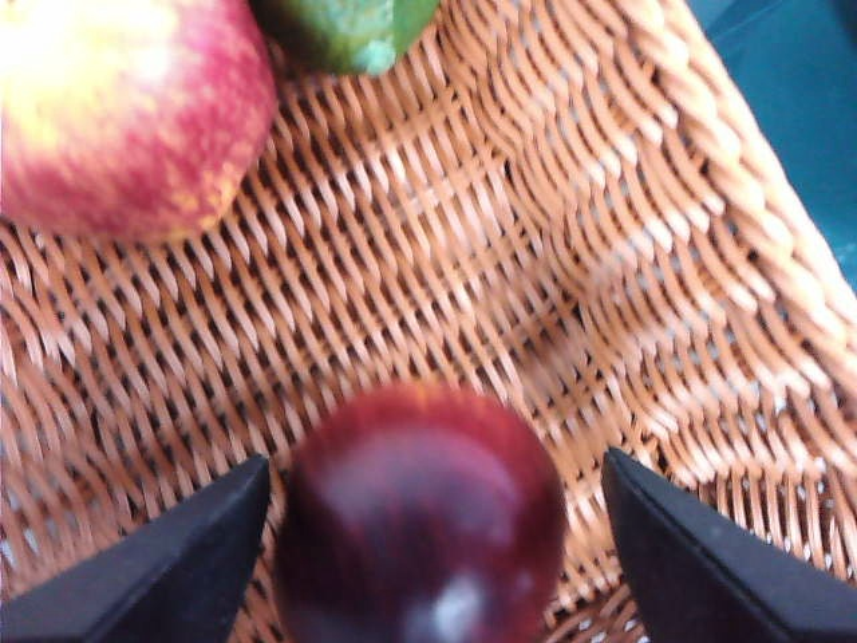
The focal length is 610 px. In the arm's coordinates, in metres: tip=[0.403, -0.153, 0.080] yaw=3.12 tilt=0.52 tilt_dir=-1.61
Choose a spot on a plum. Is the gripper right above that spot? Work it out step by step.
Plum: at (418, 517)
Spot straight below the gripper: (443, 468)
Error right in the picture ~ -0.005 m
Error up in the picture ~ -0.007 m
Picture right, in the arm's axes = (cos(yaw), sin(yaw)) = (cos(3.12), sin(3.12)) = (-1.000, 0.022)
Picture up, in the arm's axes = (-sin(yaw), cos(yaw)) = (-0.022, -1.000)
Move = error right * picture right + error up * picture up = -0.005 * (-1.000, 0.022) + (-0.007) * (-0.022, -1.000) = (0.005, 0.007) m
Goal = tip + move = (0.403, -0.153) + (0.005, 0.007) = (0.408, -0.146) m
Length of the move = sqrt(0.005**2 + 0.007**2) = 0.009 m
Lined up (within 0.02 m)? 0.009 < 0.02, so yes
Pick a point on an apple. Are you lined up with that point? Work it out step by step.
Apple: at (127, 114)
Spot straight below the gripper: (443, 468)
Error right in the picture ~ -0.056 m
Error up in the picture ~ 0.063 m
Picture right, in the arm's axes = (cos(yaw), sin(yaw)) = (cos(3.12), sin(3.12)) = (-1.000, 0.022)
Picture up, in the arm's axes = (-sin(yaw), cos(yaw)) = (-0.022, -1.000)
Move = error right * picture right + error up * picture up = -0.056 * (-1.000, 0.022) + 0.063 * (-0.022, -1.000) = (0.055, -0.064) m
Goal = tip + move = (0.403, -0.153) + (0.055, -0.064) = (0.458, -0.217) m
Length of the move = sqrt(0.055**2 + (-0.064)**2) = 0.084 m
Lined up (within 0.02 m)? 0.084 >= 0.02, so no
